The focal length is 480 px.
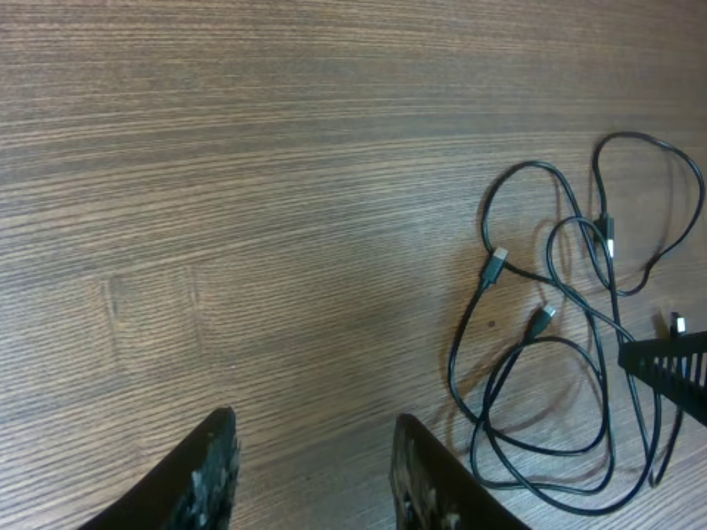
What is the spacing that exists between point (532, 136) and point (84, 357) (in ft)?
1.00

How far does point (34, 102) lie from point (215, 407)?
15.6 centimetres

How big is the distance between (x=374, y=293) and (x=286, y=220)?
6.5 centimetres

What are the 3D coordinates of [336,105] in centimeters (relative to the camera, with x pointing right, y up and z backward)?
(-1.0, 8.8, -26.3)

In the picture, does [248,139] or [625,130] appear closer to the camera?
[248,139]

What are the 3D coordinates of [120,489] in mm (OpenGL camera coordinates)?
(-101, -98, -199)

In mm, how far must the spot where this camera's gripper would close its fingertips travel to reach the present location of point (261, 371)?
145

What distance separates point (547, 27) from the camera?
1.159ft

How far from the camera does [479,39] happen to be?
0.32 meters

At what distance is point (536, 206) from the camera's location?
1.104ft

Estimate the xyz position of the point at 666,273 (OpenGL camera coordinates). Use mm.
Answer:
(256, -7, -408)

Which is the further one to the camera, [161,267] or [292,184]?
[292,184]

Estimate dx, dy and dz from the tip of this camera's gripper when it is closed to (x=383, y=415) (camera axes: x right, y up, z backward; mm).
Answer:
(24, -50, -172)

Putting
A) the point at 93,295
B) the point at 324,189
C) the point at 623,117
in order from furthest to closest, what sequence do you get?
the point at 623,117, the point at 324,189, the point at 93,295

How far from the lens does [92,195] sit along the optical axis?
20.1cm

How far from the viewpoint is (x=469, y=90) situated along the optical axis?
31.2 centimetres

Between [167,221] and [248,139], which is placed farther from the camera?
[248,139]

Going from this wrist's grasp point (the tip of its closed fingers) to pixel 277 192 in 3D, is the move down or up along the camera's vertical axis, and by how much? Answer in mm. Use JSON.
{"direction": "up", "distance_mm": 71}

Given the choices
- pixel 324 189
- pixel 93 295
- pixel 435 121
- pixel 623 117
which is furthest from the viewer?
pixel 623 117

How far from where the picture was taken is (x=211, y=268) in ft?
0.74

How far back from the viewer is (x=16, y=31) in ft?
0.62

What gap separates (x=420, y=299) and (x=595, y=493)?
0.21 m

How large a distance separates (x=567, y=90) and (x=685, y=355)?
0.20 metres

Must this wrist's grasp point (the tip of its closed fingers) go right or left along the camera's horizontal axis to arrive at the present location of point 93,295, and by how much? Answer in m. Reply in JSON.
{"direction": "left", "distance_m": 0.105}

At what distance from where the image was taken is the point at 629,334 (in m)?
0.38

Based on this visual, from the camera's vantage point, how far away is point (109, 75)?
0.678 ft

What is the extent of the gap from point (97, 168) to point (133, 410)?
10.8 centimetres
